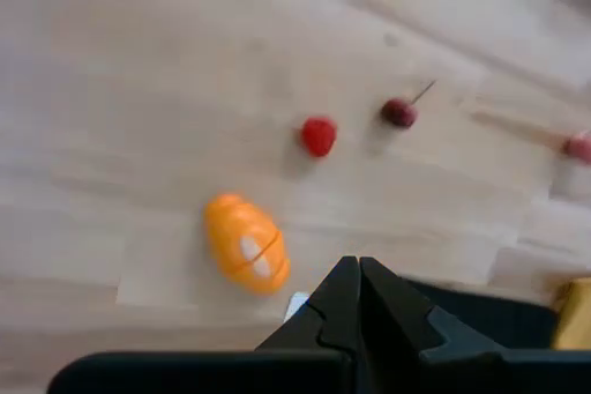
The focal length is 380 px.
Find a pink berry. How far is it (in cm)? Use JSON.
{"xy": [588, 148], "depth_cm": 34.3}
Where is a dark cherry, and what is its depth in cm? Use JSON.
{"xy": [398, 112], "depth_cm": 26.6}
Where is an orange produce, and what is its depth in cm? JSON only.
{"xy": [247, 240], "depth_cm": 22.4}
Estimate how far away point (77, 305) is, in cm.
22.7
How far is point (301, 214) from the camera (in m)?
0.275
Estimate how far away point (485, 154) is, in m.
0.324
